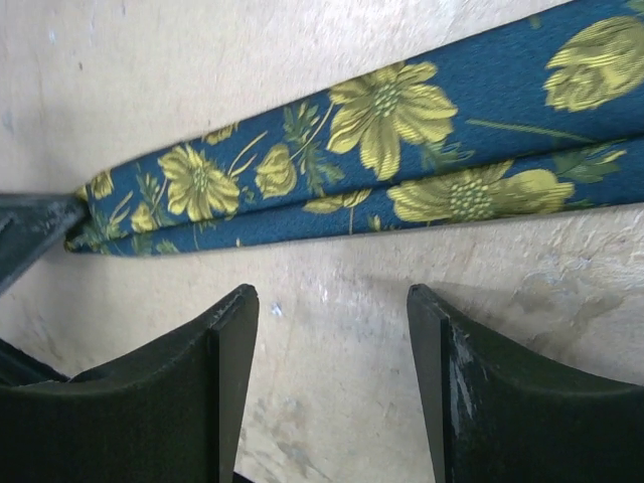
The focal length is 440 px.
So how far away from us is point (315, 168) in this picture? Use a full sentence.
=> As far as I can tell, point (315, 168) is 6.1 inches from the camera.
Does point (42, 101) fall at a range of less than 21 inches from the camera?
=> Yes
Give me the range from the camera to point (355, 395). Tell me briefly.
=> Point (355, 395) has a depth from the camera of 6.8 inches.
